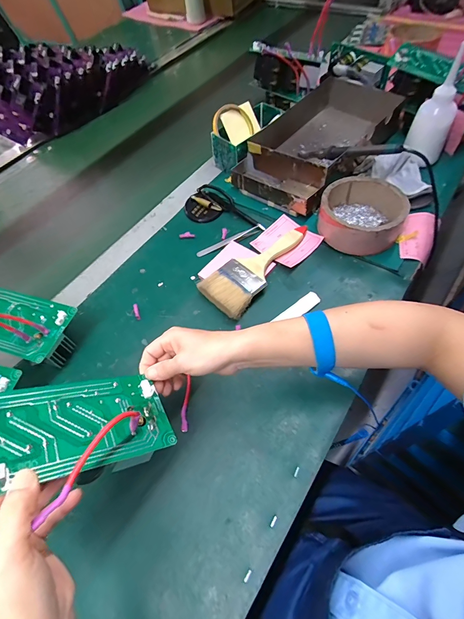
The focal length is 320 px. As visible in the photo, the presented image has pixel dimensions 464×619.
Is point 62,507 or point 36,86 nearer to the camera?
point 62,507

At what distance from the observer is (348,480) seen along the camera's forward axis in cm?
50.1

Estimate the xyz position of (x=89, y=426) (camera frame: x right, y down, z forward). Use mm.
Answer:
(-117, 95, 258)

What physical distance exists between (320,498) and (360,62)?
0.848m

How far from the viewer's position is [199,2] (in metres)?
1.018

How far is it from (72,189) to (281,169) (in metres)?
0.430

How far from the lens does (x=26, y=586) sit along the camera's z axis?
0.566 feet

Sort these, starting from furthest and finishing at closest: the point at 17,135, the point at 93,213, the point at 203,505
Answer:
the point at 17,135, the point at 93,213, the point at 203,505

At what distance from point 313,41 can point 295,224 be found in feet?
1.254

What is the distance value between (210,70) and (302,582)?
1365mm

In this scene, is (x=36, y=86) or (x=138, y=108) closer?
(x=36, y=86)

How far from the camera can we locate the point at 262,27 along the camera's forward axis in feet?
3.485

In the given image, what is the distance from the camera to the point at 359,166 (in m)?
0.559

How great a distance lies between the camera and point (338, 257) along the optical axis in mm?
480

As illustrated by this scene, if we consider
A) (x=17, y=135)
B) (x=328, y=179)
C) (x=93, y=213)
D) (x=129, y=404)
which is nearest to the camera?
(x=129, y=404)

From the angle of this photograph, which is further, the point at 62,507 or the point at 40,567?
the point at 62,507

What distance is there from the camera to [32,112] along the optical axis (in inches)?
28.16

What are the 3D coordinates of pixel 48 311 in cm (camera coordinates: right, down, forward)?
(-23.7, 0.2, 40.8)

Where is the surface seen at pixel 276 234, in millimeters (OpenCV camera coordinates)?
(73, -122, 513)

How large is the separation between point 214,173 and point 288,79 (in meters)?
0.252

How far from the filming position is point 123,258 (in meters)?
0.519

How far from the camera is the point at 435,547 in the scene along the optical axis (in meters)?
0.237

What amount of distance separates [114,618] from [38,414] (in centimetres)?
20.4
